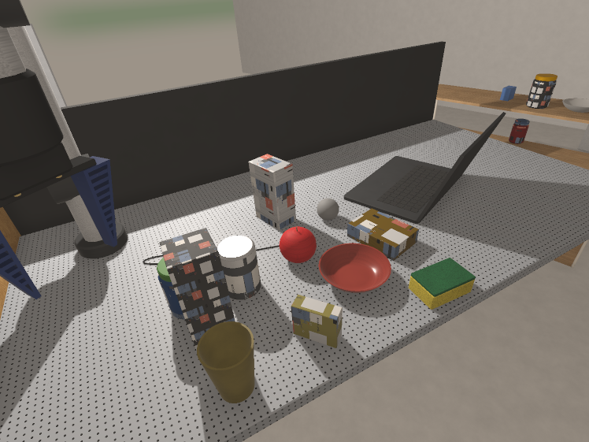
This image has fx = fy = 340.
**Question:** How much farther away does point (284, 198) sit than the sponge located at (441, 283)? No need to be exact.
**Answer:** 202mm

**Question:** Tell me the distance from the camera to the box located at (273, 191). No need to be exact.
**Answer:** 802mm

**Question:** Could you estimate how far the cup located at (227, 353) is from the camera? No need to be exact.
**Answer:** 528mm

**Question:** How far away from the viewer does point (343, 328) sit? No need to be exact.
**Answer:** 607mm

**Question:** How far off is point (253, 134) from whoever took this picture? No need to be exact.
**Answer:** 1111mm

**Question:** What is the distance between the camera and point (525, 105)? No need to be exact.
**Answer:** 1473mm

